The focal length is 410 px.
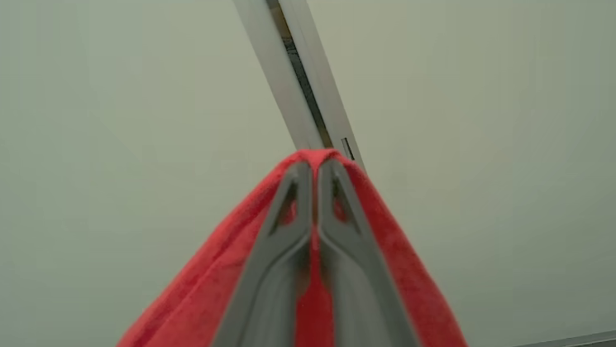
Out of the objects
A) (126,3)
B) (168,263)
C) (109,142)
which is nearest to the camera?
(126,3)

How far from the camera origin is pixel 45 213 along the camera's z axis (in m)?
0.643

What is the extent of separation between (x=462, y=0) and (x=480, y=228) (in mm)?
319

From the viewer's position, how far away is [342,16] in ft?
1.634

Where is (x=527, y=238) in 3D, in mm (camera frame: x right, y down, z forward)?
(316, 94, 597)

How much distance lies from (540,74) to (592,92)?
7.0cm

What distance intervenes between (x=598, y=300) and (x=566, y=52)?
38.5 centimetres

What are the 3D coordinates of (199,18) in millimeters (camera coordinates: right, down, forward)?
(-141, -201, 510)

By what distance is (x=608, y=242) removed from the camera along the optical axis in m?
0.585

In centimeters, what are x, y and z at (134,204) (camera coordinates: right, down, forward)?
(-26.9, 4.8, 62.8)

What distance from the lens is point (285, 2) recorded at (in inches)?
19.64

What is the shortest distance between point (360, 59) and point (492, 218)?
0.972 feet

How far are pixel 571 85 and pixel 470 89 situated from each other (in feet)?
0.402

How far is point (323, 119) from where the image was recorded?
1.839ft

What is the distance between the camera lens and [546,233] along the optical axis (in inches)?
23.23

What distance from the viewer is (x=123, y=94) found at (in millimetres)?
557

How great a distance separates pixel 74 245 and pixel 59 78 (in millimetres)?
279

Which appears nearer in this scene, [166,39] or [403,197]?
[166,39]

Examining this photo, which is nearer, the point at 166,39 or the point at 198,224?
the point at 166,39

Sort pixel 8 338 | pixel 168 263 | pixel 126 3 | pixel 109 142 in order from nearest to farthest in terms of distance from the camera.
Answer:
pixel 126 3, pixel 109 142, pixel 168 263, pixel 8 338

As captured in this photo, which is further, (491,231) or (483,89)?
(491,231)

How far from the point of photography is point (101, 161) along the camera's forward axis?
0.601 meters

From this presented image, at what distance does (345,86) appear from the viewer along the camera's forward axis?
535 mm
